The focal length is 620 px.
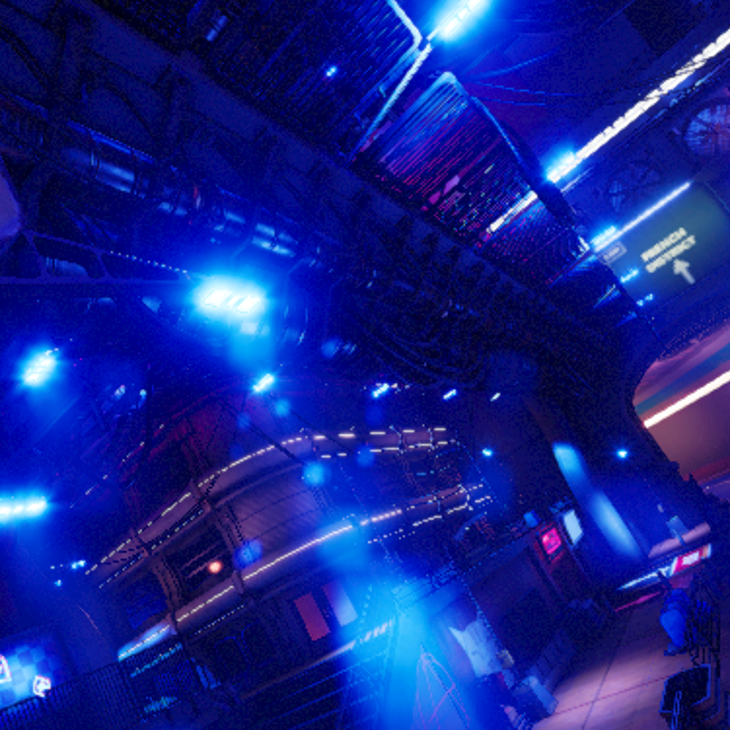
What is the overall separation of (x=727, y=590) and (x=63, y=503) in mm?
29514

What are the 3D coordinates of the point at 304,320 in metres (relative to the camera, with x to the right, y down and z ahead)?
(-1.24, -0.82, 12.28)

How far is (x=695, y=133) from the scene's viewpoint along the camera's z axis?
150 feet

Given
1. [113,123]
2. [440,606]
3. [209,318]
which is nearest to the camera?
[113,123]

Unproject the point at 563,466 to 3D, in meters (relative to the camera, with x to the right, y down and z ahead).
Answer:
(12.05, 6.49, 39.68)

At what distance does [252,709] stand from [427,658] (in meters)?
6.42

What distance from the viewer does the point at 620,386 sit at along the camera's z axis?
4396 cm

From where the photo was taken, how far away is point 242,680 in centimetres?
2693

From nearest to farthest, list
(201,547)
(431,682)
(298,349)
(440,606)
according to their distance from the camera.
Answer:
(298,349), (431,682), (440,606), (201,547)

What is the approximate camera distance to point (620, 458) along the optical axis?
43.5m

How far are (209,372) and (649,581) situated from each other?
79.0 ft

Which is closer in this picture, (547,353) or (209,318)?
(209,318)

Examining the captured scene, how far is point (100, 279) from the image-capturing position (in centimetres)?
448

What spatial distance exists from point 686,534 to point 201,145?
39.6 metres

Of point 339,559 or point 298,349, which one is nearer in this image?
point 298,349

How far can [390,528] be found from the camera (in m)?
30.8

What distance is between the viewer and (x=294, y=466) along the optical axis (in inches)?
1110

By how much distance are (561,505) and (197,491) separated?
24.4m

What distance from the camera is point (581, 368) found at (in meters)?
37.4

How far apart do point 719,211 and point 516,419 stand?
56.9ft

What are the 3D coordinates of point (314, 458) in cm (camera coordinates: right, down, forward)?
(-251, 455, 2923)

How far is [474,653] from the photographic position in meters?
19.3

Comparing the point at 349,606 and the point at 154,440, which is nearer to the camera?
the point at 349,606
